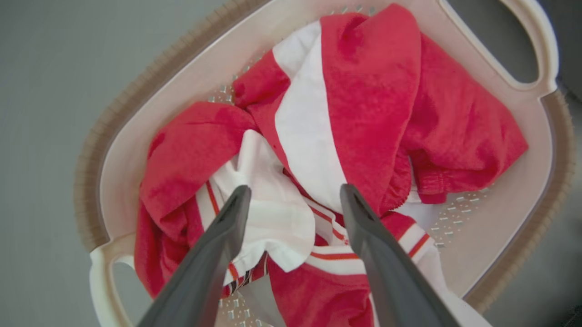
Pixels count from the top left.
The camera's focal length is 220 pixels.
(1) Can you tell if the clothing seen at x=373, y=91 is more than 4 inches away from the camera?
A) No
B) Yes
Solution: B) Yes
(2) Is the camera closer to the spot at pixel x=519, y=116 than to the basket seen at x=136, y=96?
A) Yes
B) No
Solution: B) No
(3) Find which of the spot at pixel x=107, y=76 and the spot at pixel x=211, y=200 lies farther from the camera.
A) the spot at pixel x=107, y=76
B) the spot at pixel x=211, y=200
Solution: A) the spot at pixel x=107, y=76
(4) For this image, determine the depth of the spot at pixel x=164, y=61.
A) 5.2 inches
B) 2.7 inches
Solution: A) 5.2 inches
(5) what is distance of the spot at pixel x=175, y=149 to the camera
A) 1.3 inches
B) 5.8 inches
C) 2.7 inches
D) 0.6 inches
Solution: B) 5.8 inches
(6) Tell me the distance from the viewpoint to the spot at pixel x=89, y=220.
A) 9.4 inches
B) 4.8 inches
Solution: B) 4.8 inches
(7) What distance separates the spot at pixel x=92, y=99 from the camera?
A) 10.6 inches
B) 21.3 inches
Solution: A) 10.6 inches
